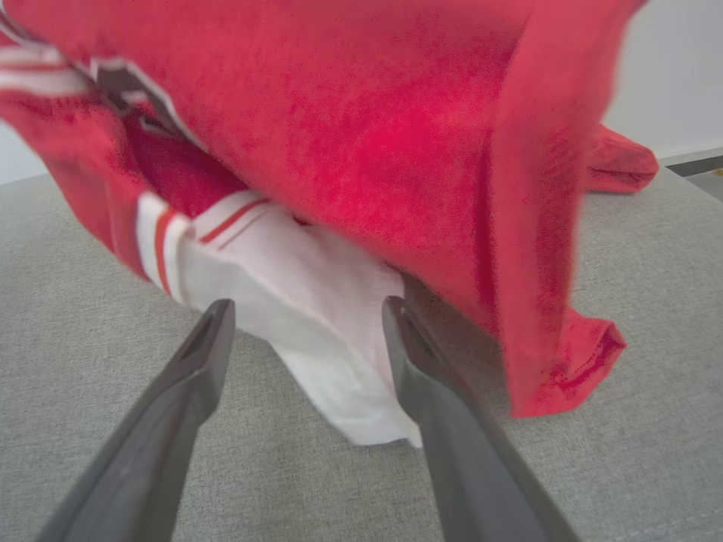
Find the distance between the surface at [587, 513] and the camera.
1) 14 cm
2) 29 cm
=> 1
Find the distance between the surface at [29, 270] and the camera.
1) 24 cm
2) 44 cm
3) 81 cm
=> 1
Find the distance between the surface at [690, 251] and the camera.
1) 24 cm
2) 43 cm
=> 1
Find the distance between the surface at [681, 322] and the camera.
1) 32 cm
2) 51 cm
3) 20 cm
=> 3
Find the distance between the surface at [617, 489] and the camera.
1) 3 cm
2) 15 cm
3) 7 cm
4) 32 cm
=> 2
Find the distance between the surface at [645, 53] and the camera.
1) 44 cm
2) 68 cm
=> 2
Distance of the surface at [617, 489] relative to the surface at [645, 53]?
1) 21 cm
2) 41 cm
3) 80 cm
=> 3
